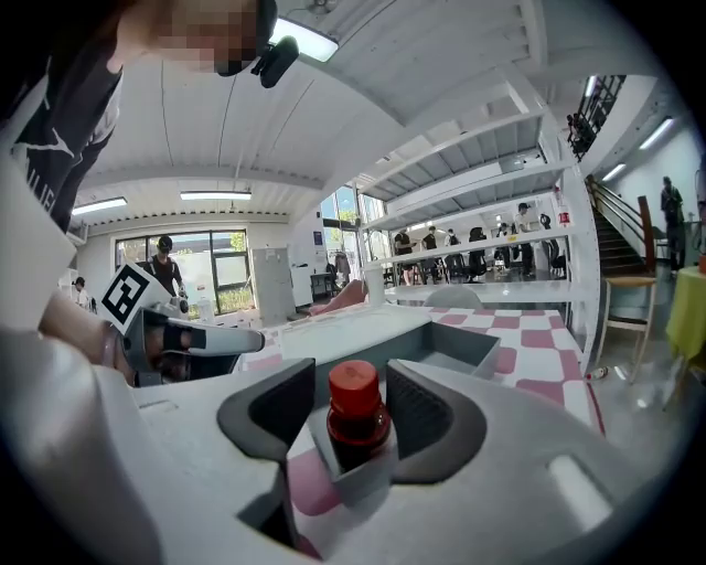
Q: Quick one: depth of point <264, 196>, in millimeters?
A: Approximately 3288 millimeters.
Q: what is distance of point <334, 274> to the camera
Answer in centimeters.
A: Approximately 523.7 centimeters.
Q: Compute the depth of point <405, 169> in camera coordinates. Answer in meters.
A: Approximately 1.381 meters.
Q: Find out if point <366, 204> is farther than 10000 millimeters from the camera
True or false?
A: False.
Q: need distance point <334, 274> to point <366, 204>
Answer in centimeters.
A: Approximately 365.2 centimeters.
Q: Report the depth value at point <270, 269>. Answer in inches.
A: Approximately 154.3 inches.
